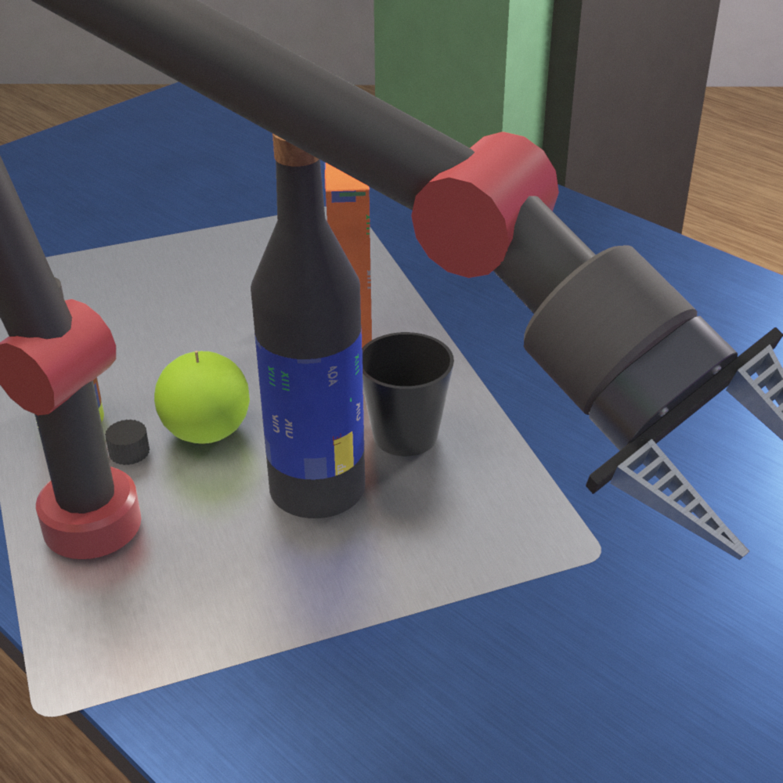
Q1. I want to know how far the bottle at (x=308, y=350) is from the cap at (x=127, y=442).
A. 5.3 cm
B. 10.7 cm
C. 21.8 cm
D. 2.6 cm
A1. C. 21.8 cm

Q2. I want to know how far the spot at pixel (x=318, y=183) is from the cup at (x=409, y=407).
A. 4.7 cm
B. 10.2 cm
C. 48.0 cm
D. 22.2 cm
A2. D. 22.2 cm

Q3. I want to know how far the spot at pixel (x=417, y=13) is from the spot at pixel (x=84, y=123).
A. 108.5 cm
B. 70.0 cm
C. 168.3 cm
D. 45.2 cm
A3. B. 70.0 cm

